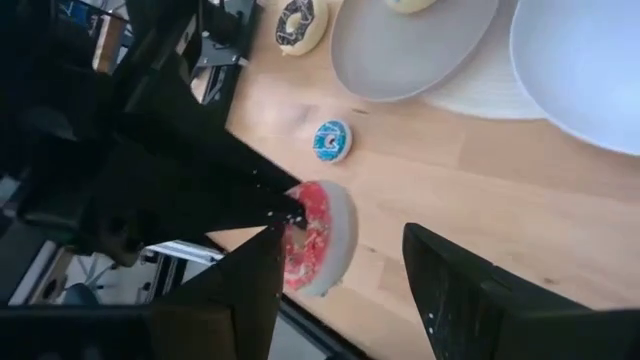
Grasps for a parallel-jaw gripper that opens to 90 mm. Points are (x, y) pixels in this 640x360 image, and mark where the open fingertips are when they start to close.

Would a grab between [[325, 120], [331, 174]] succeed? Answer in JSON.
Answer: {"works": true}

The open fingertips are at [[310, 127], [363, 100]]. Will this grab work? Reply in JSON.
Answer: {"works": false, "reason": "misses"}

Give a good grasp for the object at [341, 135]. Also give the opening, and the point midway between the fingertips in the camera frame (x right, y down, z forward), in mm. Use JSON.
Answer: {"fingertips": [[326, 171], [347, 114]], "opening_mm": 70, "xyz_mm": [21, -41, 378]}

